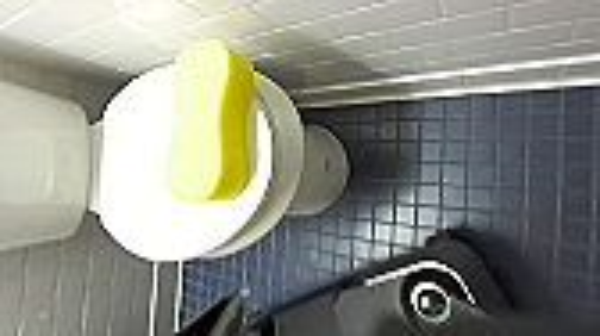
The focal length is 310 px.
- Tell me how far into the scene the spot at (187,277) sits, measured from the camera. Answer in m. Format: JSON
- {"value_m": 1.20}
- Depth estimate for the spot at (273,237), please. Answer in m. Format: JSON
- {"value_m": 0.99}
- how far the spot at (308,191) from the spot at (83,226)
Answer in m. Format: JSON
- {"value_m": 0.72}
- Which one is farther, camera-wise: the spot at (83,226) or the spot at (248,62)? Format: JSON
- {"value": "spot at (83,226)"}
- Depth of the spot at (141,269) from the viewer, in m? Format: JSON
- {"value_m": 1.12}
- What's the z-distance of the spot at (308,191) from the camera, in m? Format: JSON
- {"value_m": 0.75}
